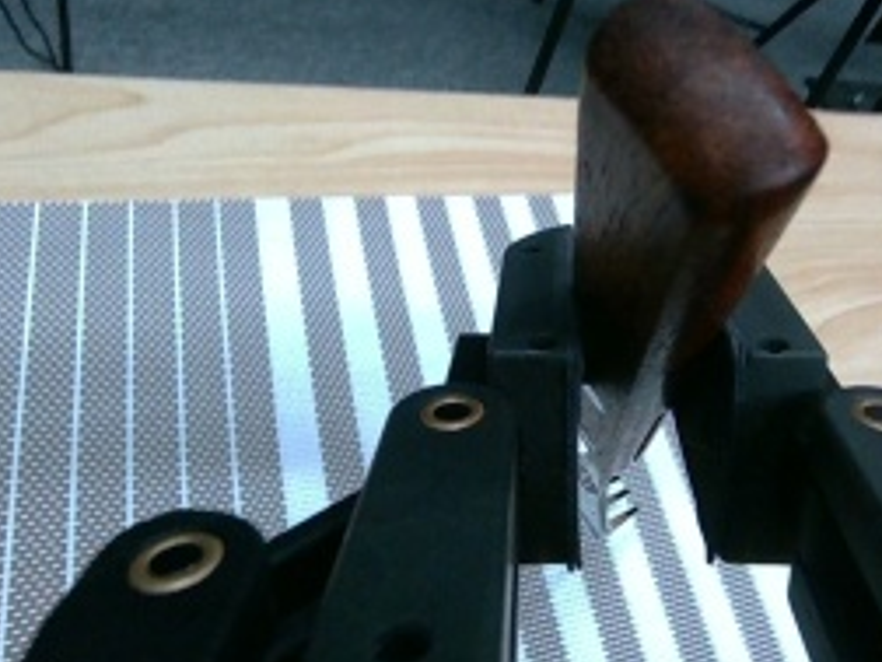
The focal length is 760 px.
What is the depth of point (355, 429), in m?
0.222
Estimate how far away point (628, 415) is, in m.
0.094
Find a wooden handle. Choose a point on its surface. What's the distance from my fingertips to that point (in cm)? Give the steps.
Where the fingertips would meet: at (617, 320), depth ≈ 11.4 cm
Wooden handle: at (698, 138), depth ≈ 5.7 cm
Ahead = object depth - fingertip depth = 5.7 - 11.4 = -5.7 cm
Right of the fingertips ≈ 0.1 cm
Down from the fingertips ≈ -1.7 cm
Distance = √(ahead² + right² + down²) = √((-5.7)² + 0.1² + (-1.7)²) = 5.9 cm
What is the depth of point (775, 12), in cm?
165.6
